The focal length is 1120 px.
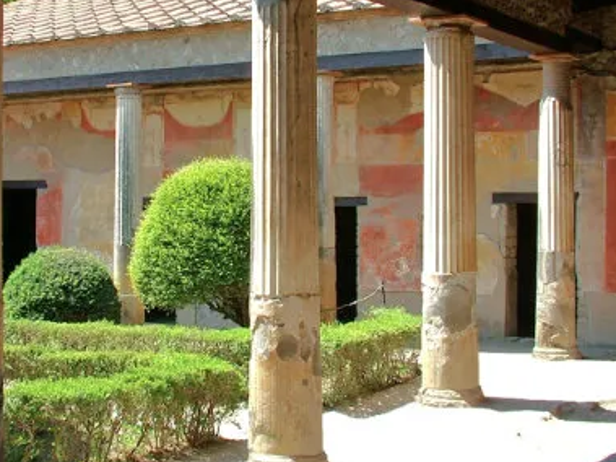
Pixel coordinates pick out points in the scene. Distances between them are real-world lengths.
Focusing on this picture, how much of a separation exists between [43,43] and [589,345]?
8418 mm

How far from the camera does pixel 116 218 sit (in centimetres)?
1468

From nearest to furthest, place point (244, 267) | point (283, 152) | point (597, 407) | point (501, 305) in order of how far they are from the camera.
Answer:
point (283, 152), point (597, 407), point (244, 267), point (501, 305)

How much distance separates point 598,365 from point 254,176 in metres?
5.93

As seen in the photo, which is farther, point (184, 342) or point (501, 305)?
point (501, 305)

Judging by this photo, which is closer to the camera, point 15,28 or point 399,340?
point 399,340

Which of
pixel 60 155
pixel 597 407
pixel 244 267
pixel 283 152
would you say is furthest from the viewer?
pixel 60 155

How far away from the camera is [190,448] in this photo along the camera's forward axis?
7.68m

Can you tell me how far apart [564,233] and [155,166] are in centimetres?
666

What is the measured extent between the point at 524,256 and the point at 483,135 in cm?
172

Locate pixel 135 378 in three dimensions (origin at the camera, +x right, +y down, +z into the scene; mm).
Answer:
(-1139, 974, 7349)

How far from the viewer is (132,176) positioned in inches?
578

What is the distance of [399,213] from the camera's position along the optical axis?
47.6ft

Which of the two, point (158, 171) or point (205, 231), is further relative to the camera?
point (158, 171)

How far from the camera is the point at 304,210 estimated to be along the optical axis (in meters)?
6.60

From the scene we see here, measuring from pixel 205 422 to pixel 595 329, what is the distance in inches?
258

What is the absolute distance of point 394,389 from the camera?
10210mm

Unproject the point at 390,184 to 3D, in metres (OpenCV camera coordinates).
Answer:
(1.06, -0.60, 14.59)

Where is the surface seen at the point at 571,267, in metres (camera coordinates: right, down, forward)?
(2.69, 0.38, 11.75)

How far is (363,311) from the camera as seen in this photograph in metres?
14.7

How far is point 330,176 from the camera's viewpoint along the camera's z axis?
1460cm

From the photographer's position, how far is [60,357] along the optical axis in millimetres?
9376

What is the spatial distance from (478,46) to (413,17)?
386cm
